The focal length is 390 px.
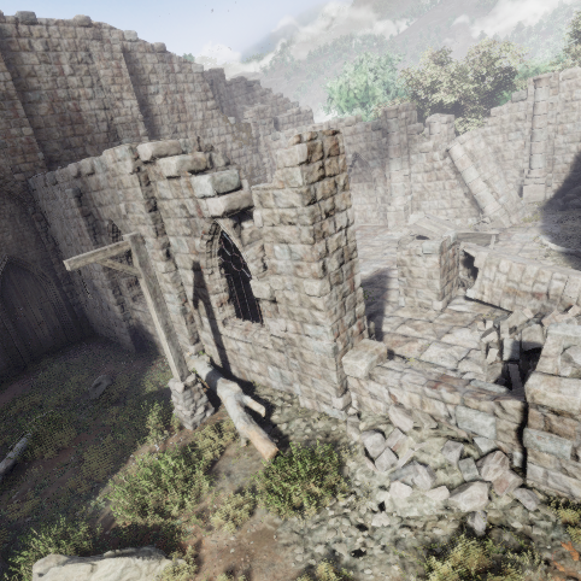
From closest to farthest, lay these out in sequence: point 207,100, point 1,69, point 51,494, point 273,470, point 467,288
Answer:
point 273,470 → point 51,494 → point 467,288 → point 1,69 → point 207,100

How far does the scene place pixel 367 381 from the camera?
7704 mm

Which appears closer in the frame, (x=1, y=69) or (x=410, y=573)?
(x=410, y=573)

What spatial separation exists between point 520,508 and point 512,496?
0.73 ft

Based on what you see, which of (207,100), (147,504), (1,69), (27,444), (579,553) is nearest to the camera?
(579,553)

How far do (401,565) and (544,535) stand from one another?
1.96 m

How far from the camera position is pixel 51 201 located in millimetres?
15477

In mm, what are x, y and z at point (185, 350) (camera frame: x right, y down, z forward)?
(-3265, 1874, 11966)

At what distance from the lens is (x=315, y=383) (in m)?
8.34

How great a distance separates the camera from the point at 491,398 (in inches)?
244

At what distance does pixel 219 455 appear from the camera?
317 inches

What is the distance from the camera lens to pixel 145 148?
9.46 metres

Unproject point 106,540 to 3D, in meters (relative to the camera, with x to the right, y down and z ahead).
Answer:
(-3.31, 4.52, 6.86)

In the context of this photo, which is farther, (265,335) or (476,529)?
(265,335)

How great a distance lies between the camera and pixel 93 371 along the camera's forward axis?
47.7 ft

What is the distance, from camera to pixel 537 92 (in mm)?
19124

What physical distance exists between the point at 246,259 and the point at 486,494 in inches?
249

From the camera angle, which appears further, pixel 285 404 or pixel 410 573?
pixel 285 404

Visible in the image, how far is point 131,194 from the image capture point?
10.3 metres

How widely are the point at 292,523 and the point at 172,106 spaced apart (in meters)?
21.3

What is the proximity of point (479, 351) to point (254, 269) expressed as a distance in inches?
224

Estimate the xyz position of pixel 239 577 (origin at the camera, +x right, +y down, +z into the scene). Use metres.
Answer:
(-0.74, 4.17, 5.46)

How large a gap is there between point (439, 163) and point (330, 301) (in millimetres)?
14870
